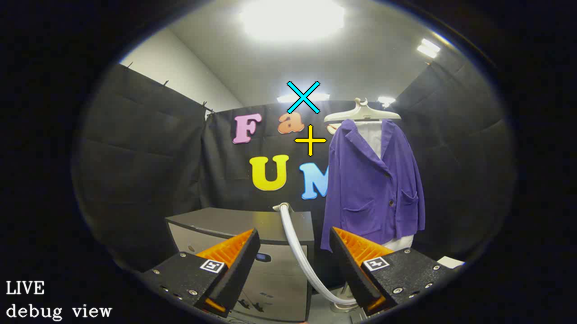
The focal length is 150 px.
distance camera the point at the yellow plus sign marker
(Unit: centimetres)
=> 112 cm
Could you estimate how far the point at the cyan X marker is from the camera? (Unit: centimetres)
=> 303 cm
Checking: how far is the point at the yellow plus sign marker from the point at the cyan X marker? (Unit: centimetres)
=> 250 cm
